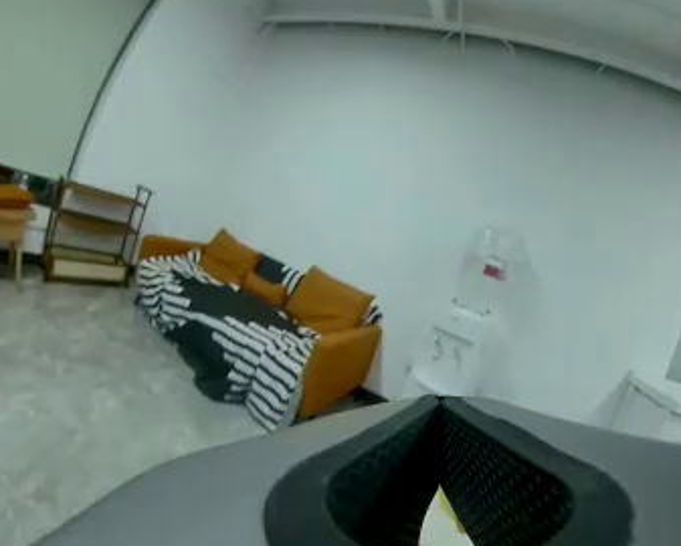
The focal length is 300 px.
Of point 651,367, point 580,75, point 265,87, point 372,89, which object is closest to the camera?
point 651,367

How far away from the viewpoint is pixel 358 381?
1879 millimetres

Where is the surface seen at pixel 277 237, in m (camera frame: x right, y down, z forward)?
(-0.472, -0.260, 2.355)

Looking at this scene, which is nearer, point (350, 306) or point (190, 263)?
point (350, 306)

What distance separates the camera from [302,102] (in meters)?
2.366

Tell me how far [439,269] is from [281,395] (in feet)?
3.614

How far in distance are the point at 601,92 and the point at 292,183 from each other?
2.320 metres

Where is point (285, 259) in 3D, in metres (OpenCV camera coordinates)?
(-0.399, -0.093, 2.305)

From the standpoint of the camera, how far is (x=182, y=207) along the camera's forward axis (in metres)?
2.912

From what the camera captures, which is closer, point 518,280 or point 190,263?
point 518,280

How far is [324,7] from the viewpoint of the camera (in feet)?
7.204

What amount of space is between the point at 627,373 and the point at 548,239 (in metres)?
0.946

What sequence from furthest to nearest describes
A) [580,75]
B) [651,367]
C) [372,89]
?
[372,89]
[580,75]
[651,367]

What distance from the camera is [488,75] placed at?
1664 millimetres

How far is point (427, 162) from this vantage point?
1839mm

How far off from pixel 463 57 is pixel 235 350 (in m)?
2.373

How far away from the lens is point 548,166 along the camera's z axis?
57.89 inches

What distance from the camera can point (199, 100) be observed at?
2.546 metres

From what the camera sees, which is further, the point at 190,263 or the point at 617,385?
the point at 190,263

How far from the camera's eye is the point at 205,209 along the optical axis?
2.767 meters

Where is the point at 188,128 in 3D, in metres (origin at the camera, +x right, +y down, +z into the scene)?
(-1.418, -1.238, 2.605)

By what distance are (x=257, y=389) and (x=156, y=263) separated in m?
1.207

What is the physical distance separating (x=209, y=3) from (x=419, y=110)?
2.114 m
